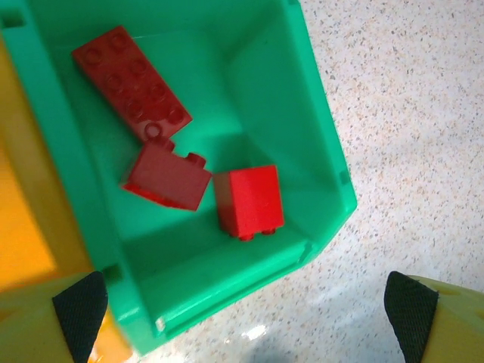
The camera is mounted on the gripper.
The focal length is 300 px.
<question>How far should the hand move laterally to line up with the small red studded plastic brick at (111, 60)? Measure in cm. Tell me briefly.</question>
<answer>From here, 7.3 centimeters to the left.</answer>
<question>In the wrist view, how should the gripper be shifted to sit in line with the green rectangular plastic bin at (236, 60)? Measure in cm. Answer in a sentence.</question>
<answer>0.7 centimeters to the left and 5.6 centimeters up should do it.</answer>
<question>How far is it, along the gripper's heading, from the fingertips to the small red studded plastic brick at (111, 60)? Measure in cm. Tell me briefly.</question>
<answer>10.0 centimeters from the fingertips.</answer>
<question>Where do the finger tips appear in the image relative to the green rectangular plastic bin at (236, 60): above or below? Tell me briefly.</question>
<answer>In the image, the finger tips are below the green rectangular plastic bin at (236, 60).</answer>
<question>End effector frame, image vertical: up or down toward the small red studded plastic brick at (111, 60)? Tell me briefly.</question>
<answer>Up, as the camera sees it.</answer>
